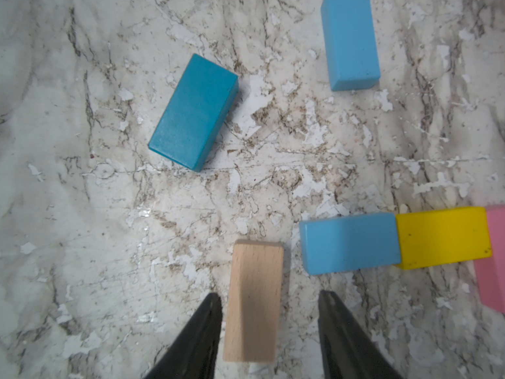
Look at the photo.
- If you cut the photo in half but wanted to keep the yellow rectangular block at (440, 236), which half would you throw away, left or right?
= left
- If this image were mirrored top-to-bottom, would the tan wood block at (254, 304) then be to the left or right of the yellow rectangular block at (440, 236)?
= left
